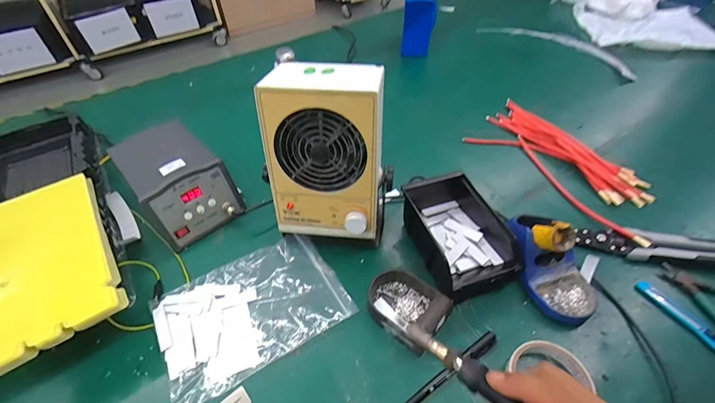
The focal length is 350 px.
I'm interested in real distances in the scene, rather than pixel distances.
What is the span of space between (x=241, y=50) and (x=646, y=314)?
2.647 meters

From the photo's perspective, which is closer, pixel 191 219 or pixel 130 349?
pixel 130 349

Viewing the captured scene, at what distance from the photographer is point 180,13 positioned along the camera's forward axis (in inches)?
84.66

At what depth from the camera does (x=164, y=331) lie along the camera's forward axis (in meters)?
0.454

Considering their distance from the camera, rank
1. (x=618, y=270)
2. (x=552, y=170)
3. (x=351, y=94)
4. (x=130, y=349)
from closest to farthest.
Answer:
(x=351, y=94), (x=130, y=349), (x=618, y=270), (x=552, y=170)

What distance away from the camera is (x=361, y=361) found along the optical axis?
1.395 ft

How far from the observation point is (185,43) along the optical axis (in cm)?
229.1

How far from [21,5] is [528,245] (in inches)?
109.50

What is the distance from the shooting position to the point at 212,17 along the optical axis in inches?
89.61

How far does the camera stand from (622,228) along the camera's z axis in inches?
20.94

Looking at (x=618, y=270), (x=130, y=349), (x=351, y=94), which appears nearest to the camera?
(x=351, y=94)

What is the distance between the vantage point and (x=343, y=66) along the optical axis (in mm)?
436

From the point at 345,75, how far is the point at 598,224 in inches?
17.66

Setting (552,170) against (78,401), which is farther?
(552,170)

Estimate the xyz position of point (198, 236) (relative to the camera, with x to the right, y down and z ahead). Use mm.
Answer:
(-253, 55, 562)

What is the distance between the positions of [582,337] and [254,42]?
265.4 cm

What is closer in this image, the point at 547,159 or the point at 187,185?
the point at 187,185

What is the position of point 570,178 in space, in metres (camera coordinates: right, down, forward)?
(0.367, -0.040, 0.607)

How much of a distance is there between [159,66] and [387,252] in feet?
7.854

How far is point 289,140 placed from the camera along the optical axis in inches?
16.85

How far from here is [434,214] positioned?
559mm

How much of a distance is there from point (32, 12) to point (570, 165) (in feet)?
8.981

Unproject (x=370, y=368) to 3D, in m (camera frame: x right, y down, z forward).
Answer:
(0.015, 0.198, 0.419)
